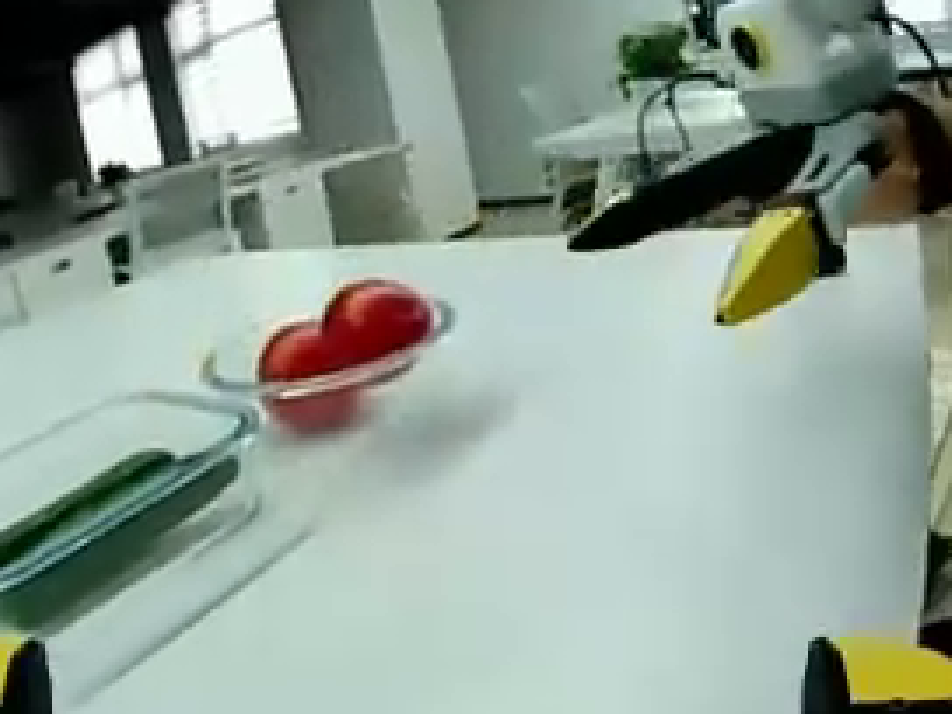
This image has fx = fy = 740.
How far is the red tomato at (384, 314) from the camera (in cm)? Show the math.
Real size: about 6.3 cm
Edges: (329, 333), (425, 301)
Size in pixels = sqrt((425 - 329)^2 + (333 - 301)^2) = 101 px
Depth = focal length * real size / size in pixels = 740 * 6.3 / 101 = 46.2 cm
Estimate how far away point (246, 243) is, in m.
3.181
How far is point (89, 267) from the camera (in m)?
2.580
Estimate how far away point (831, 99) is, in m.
0.300
